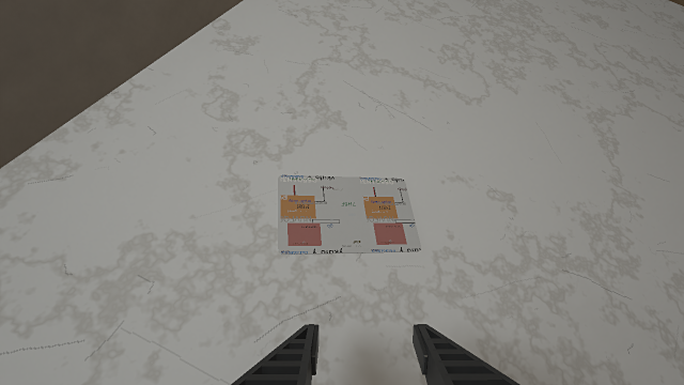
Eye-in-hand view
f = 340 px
How far does the spot at 369,276 lie from the point of view of this shot?
A: 51 mm
B: 79 mm
C: 123 mm
D: 191 mm

D: 191 mm

What's the range from the camera to the card at 344,215?
A: 209 mm
B: 131 mm
C: 52 mm
D: 82 mm

A: 209 mm

Tell which is farther away: the spot at 496,231 or the spot at 281,240.
A: the spot at 496,231
B: the spot at 281,240

A: the spot at 496,231

What's the straight distance from the card at 344,215 over to the spot at 369,276?
A: 40 mm
B: 58 mm

A: 40 mm

Depth reading at the spot at 667,336?
A: 207 mm
B: 408 mm
C: 105 mm

A: 207 mm

